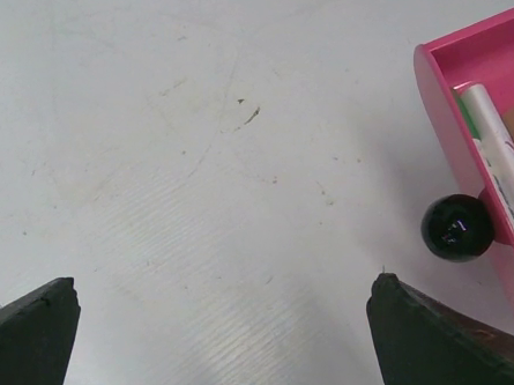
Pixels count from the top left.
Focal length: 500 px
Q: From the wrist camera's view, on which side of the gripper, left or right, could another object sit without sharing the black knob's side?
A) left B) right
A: A)
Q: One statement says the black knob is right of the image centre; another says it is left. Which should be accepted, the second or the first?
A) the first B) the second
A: A)
